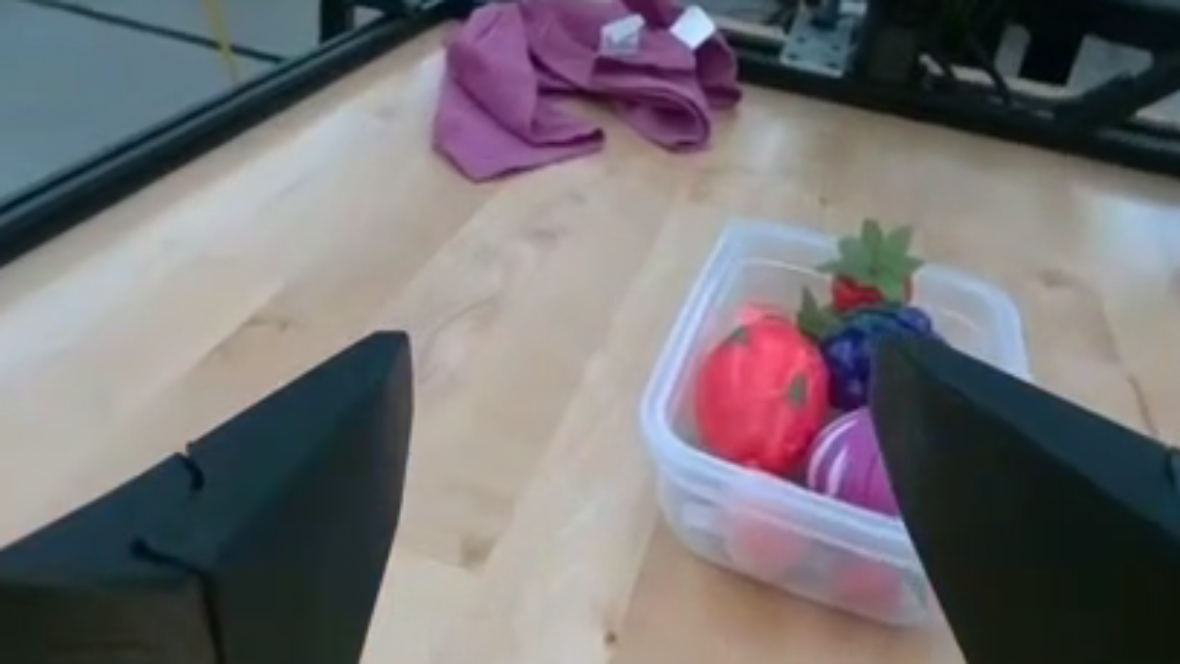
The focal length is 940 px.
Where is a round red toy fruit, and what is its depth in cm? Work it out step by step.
Location: (761, 395)
Endpoints: (700, 377), (824, 407)
Apparent size = √((824 − 700)² + (407 − 377)²) = 128 px
Physical size ≈ 4.4 cm
Distance from the camera = focal length × physical size ÷ apparent size = 940 × 4.4 ÷ 128 = 32.3 cm
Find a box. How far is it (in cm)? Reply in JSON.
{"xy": [798, 540], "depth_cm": 27.8}
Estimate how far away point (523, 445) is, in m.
0.348
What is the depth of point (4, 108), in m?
2.370
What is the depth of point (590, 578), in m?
0.297
